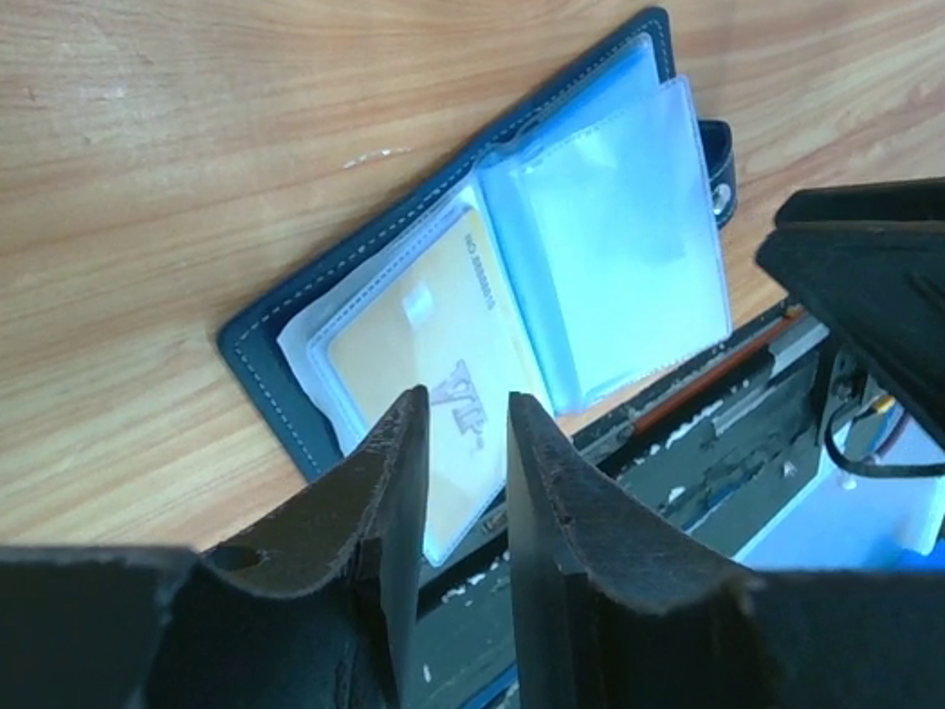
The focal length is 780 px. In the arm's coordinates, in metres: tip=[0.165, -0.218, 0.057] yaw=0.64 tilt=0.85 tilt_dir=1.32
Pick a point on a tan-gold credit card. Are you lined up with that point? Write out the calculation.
Tan-gold credit card: at (435, 334)
Going straight down, the gripper lands at: (351, 341)
Gap right in the picture ≈ 0.025 m
Gap up in the picture ≈ -0.005 m
Picture right, in the arm's axes = (cos(yaw), sin(yaw)) = (cos(0.64), sin(0.64)) = (0.802, 0.597)
Picture up, in the arm's axes = (-sin(yaw), cos(yaw)) = (-0.597, 0.802)
Move = gap right × picture right + gap up × picture up = 0.025 × (0.802, 0.597) + (-0.005) × (-0.597, 0.802) = (0.023, 0.011) m
New position = tip + move = (0.165, -0.218) + (0.023, 0.011) = (0.188, -0.207) m
Distance to move = √(0.023² + 0.011²) = 0.025 m
Lined up (within 0.02 m)? 0.025 ≥ 0.02, so no
